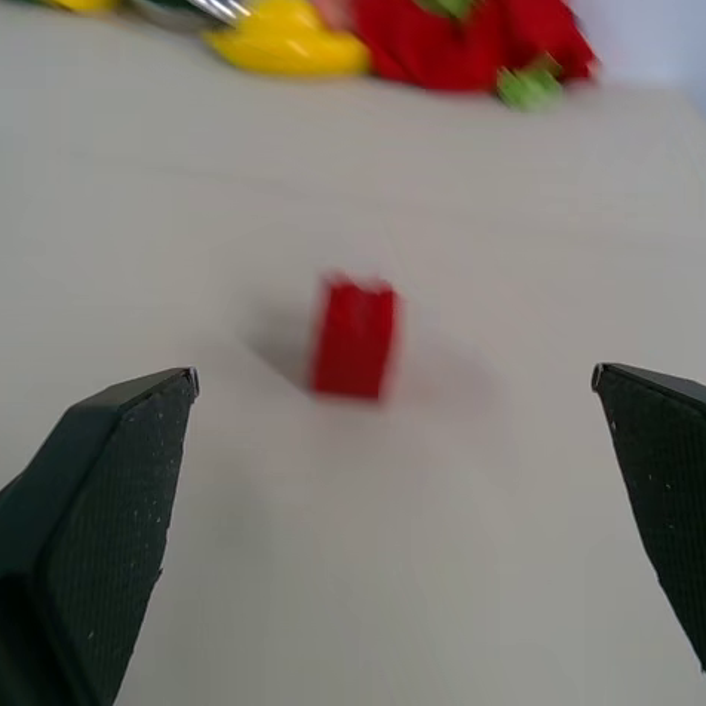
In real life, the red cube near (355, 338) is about 0.044 m long.
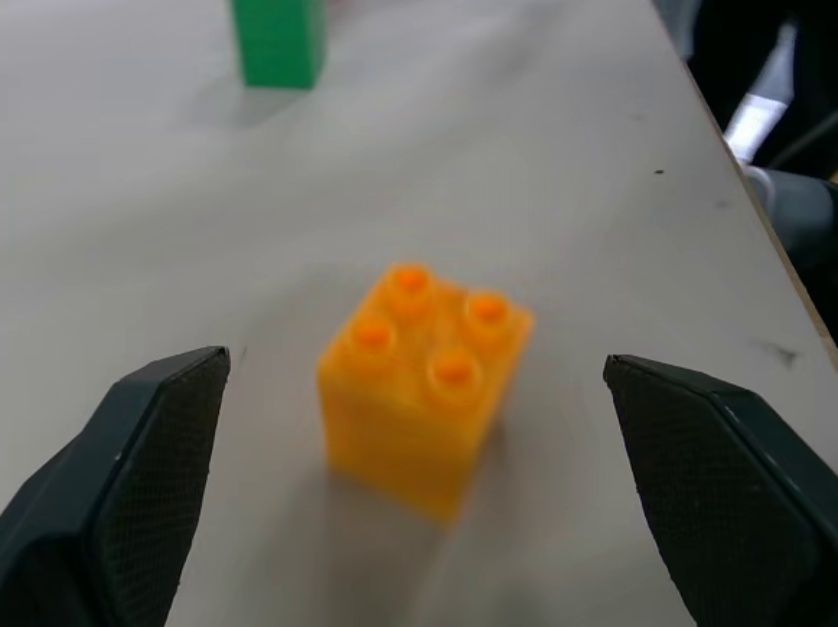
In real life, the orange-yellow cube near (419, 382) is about 0.050 m long.
